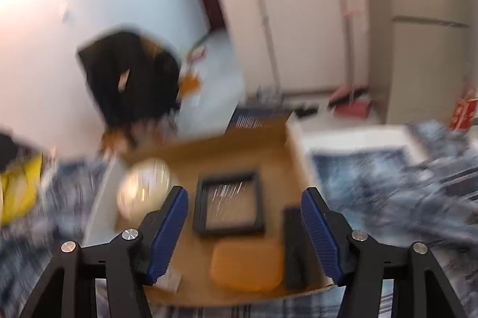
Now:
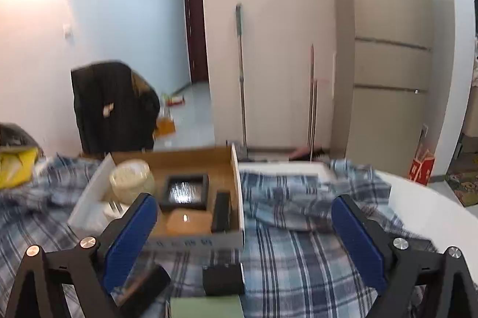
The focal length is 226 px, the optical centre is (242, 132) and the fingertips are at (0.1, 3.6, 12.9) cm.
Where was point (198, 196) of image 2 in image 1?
[249, 208]
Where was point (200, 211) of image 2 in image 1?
[257, 238]
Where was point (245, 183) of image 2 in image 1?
[312, 171]
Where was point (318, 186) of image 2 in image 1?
[412, 172]
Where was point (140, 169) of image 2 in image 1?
[156, 178]
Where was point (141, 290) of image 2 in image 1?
out of view
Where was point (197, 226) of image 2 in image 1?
[258, 273]
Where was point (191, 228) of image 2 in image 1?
[250, 279]
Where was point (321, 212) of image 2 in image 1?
[431, 220]
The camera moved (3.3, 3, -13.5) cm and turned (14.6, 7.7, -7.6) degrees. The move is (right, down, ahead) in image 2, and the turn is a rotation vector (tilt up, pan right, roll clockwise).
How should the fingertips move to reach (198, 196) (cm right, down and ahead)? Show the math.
Match in image 1: (249, 208)
Lens distortion: small
With the camera's turn undone = (249, 208) rotated by (-14.6, -7.7, 7.6) degrees = (202, 279)
Parallax in y = 279 - 196 = 83 px
Pixels from centre = 279 - 132 = 147 px
Depth = (focal length * move down - pixels from centre * move ahead) / parallax = (226 * 3 - 147 * (-13.5)) / 83 = (678 - (-1984.5)) / 83 = 2662.5 / 83 = 32.1 cm
Right of the camera: about -6.6 cm
Down from the camera: about 9.5 cm
From the fingertips = (right, down, depth) - fingertips = (-6.6, 9.5, 32.1) - (0.1, 3.6, 12.9) = (-6.7, 5.9, 19.2) cm
Between the fingers? no
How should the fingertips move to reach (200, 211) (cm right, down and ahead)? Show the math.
Match in image 1: (257, 238)
Lens distortion: small
With the camera's turn undone = (257, 238) rotated by (-14.6, -7.7, 7.6) degrees = (205, 320)
Parallax in y = 320 - 211 = 109 px
Pixels from centre = 320 - 132 = 188 px
Depth = (focal length * move down - pixels from centre * move ahead) / parallax = (226 * 3 - 188 * (-13.5)) / 109 = (678 - (-2538)) / 109 = 3216 / 109 = 29.5 cm
Right of the camera: about -5.8 cm
Down from the camera: about 10.9 cm
From the fingertips = (right, down, depth) - fingertips = (-5.8, 10.9, 29.5) - (0.1, 3.6, 12.9) = (-5.9, 7.3, 16.6) cm
Between the fingers? no
